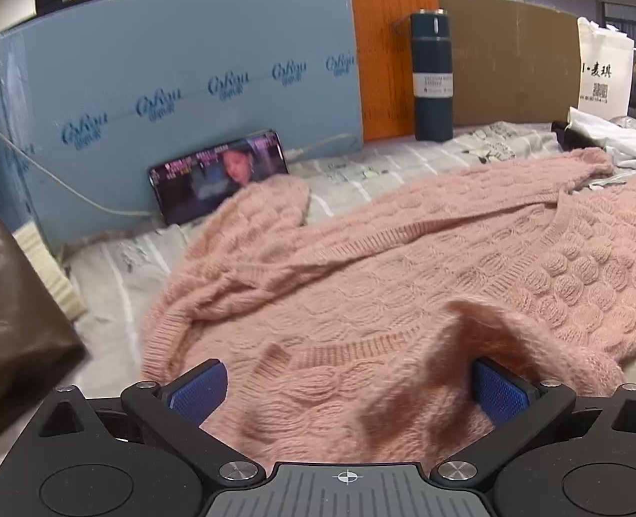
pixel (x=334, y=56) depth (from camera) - 0.475 metres
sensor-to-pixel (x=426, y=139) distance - 0.582 metres
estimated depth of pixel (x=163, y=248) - 0.322 metres
